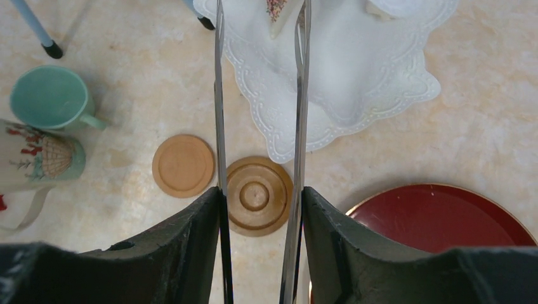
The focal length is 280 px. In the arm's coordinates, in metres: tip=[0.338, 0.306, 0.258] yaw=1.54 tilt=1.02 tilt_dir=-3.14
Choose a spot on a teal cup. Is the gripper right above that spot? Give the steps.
Teal cup: at (47, 99)
Where the gripper would land: (274, 193)
Error right in the picture ≈ -0.316 m
Error up in the picture ≈ 0.128 m
Picture right, in the arm's axes = (cos(yaw), sin(yaw)) = (cos(1.54), sin(1.54)) = (0.031, 1.000)
Picture up, in the arm's axes = (-sin(yaw), cos(yaw)) = (-1.000, 0.031)
Move = error right × picture right + error up × picture up = -0.316 × (0.031, 1.000) + 0.128 × (-1.000, 0.031) = (-0.138, -0.312) m
Goal = tip + move = (0.338, 0.306) + (-0.138, -0.312) = (0.200, -0.006) m
Length of the move = √((-0.138)² + (-0.312)²) = 0.341 m
Lined up (within 0.02 m)? 0.341 ≥ 0.02, so no
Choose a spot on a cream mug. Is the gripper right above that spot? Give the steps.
Cream mug: at (40, 159)
Where the gripper would land: (274, 193)
Error right in the picture ≈ -0.274 m
Error up in the picture ≈ 0.038 m
Picture right, in the arm's axes = (cos(yaw), sin(yaw)) = (cos(1.54), sin(1.54)) = (0.031, 1.000)
Picture up, in the arm's axes = (-sin(yaw), cos(yaw)) = (-1.000, 0.031)
Move = error right × picture right + error up × picture up = -0.274 × (0.031, 1.000) + 0.038 × (-1.000, 0.031) = (-0.046, -0.273) m
Goal = tip + move = (0.338, 0.306) + (-0.046, -0.273) = (0.292, 0.033) m
Length of the move = √((-0.046)² + (-0.273)²) = 0.277 m
Lined up (within 0.02 m)? 0.277 ≥ 0.02, so no
